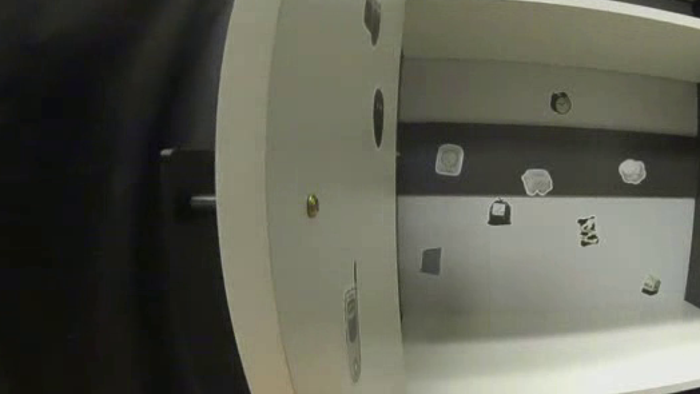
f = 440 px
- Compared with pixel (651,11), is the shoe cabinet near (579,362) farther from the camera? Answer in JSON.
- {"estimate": true}
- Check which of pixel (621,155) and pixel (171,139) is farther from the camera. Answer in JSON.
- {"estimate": "pixel (171,139)"}
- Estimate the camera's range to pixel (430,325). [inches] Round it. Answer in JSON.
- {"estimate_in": 21}
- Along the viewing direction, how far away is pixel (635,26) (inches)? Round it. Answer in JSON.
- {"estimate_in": 12}
